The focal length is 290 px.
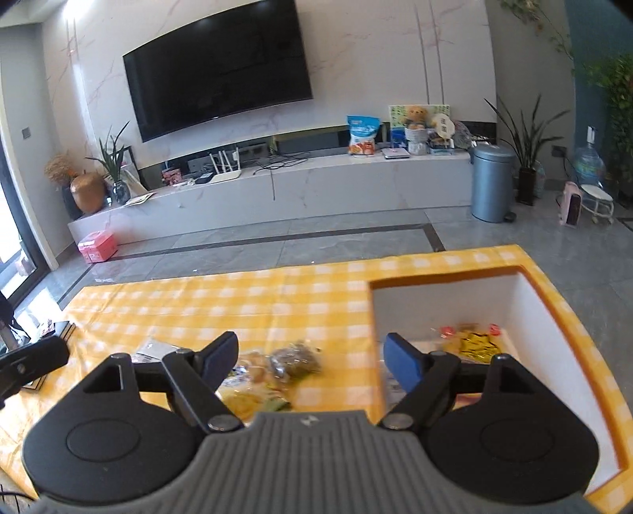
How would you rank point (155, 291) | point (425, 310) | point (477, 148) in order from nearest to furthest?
point (425, 310) → point (155, 291) → point (477, 148)

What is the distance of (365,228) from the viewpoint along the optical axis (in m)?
1.532

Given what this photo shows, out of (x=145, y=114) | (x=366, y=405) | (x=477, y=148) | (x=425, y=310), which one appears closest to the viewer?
(x=366, y=405)

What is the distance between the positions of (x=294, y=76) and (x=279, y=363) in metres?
1.571

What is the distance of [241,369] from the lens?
333 millimetres

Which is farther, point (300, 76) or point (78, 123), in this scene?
point (78, 123)

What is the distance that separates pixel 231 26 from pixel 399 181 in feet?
4.373

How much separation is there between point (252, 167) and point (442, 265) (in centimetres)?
152.8

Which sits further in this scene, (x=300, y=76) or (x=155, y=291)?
(x=300, y=76)

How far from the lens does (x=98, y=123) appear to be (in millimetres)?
1657

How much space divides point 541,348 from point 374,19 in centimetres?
178.4

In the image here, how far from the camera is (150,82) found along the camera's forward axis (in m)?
1.427

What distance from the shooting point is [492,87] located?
1.351m

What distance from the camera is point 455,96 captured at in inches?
56.60

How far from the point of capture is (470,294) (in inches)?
13.20

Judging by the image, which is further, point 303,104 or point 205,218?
point 205,218

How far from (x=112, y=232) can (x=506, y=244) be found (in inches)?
101.09

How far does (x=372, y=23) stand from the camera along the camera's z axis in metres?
1.251

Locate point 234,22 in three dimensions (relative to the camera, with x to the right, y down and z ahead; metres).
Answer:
(-0.446, -1.369, 1.218)

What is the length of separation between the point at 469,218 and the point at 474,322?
51.46 inches

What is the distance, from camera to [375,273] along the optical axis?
1.727 ft

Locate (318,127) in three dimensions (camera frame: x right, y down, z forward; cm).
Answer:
(3.2, -82.8, 166.6)

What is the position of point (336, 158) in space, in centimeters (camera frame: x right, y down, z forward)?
(13.6, -61.4, 164.4)
